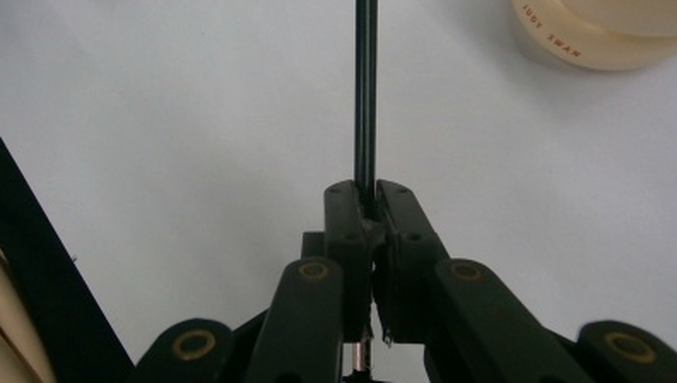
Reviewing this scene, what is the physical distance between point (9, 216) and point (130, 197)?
157 millimetres

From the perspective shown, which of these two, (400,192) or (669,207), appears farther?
(669,207)

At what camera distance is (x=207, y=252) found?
0.714ft

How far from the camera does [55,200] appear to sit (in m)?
0.231

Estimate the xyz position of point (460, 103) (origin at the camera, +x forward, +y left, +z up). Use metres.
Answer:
(0.209, -0.068, 0.049)

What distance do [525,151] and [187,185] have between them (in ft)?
0.640

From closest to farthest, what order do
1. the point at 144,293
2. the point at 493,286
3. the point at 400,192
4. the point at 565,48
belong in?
the point at 493,286
the point at 400,192
the point at 565,48
the point at 144,293

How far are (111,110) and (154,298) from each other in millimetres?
122

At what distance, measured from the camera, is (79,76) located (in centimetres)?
23.9

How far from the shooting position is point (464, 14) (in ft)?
0.702

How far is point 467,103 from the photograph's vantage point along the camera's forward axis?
20.8 cm

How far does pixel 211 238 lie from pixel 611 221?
0.716 feet

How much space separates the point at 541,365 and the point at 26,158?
0.986ft

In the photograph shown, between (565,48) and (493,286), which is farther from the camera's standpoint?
(565,48)

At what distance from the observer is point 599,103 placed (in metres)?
0.200

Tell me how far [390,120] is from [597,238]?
0.124 metres

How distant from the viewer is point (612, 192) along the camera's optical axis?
0.638 ft

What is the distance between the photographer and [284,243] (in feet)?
0.699

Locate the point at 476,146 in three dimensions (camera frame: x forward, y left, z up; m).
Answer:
(0.205, -0.075, 0.025)

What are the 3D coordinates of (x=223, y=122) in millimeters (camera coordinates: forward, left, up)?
(225, 70, 42)

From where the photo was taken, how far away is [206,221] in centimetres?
22.0

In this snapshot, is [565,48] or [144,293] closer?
[565,48]

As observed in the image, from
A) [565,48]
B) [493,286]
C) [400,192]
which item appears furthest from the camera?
[565,48]
